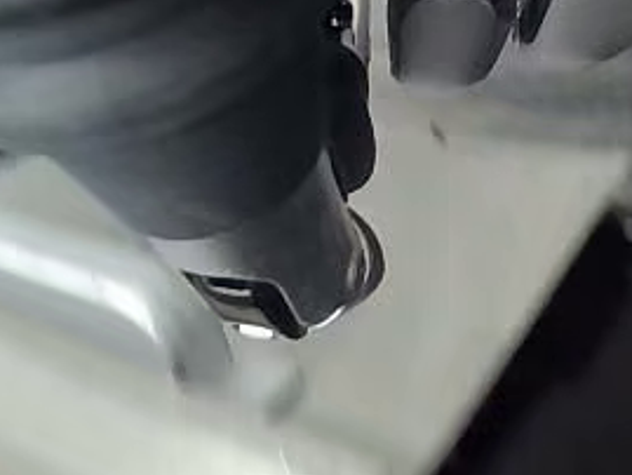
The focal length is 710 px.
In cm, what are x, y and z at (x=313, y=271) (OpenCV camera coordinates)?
(0.0, 0.5, 10.4)

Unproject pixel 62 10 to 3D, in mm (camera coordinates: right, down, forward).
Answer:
(-21, -19, 57)

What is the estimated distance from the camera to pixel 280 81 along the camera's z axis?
7.9cm

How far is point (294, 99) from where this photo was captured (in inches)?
3.28

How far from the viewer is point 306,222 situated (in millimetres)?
97

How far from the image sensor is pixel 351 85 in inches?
4.14

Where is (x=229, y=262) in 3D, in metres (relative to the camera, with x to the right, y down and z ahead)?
(-0.011, 0.003, 0.094)

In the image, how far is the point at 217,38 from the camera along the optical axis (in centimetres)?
6.9

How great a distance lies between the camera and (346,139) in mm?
108

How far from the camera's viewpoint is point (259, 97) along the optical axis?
0.258ft

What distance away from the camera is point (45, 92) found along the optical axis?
6.5cm

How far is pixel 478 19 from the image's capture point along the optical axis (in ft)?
0.390
